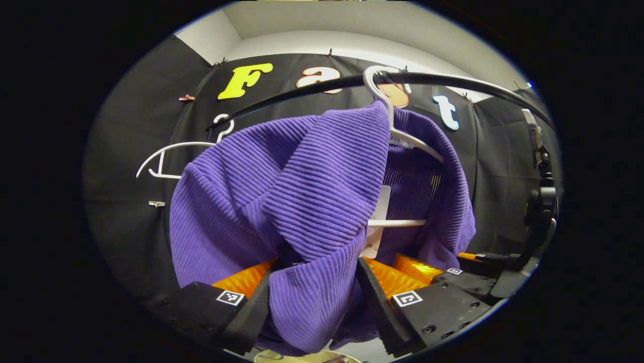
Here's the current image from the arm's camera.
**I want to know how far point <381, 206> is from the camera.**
About 0.150 meters from the camera.

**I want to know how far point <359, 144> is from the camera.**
About 0.106 meters from the camera.

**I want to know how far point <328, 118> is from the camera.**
About 0.114 meters from the camera.

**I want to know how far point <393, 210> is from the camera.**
About 0.159 meters from the camera.

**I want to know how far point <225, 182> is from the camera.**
About 0.105 meters from the camera.

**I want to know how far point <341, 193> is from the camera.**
About 0.099 meters from the camera.

